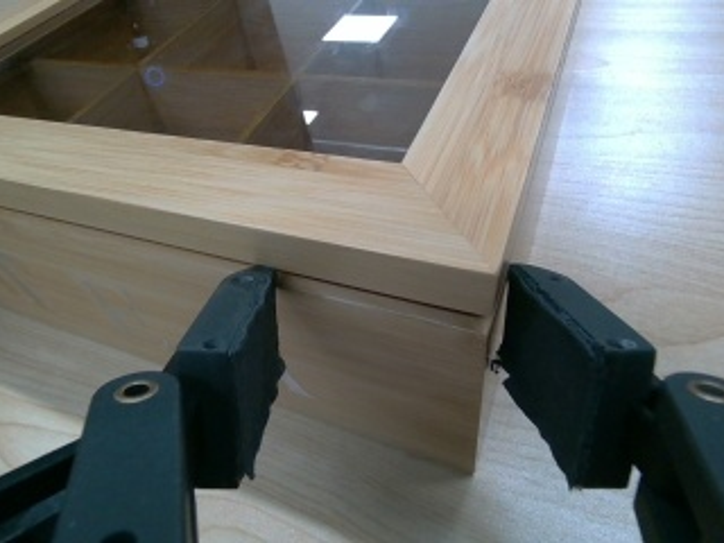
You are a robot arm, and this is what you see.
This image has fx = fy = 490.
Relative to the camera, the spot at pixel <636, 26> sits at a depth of 29.6 centimeters.
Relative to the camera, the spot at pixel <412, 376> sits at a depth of 10.1 centimeters.
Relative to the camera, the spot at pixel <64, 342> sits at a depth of 19.9 centimeters.
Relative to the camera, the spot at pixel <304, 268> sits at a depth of 8.9 centimeters.
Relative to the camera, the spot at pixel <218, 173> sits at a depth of 9.7 centimeters.
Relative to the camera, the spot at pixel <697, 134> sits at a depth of 22.5 centimeters.
